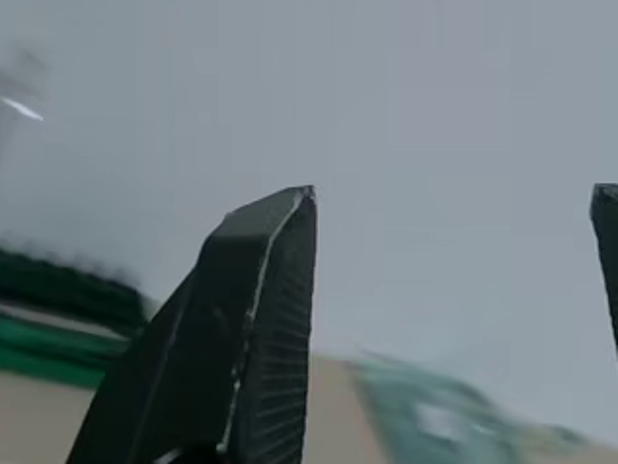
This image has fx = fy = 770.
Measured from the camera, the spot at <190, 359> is 0.067 meters away.
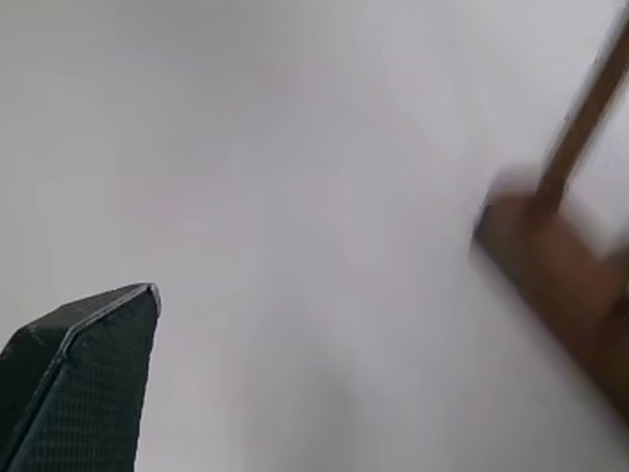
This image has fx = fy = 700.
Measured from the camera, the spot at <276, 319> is 0.182 meters away.
